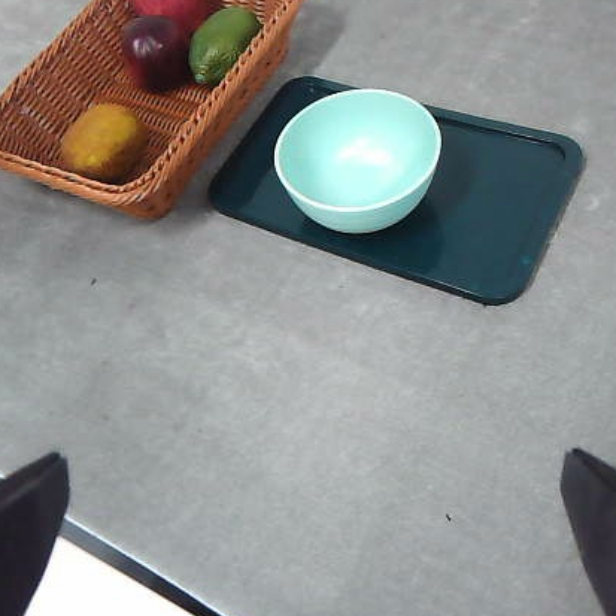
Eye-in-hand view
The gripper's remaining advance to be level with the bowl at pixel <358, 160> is 0.43 m.
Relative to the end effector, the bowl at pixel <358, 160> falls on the right.
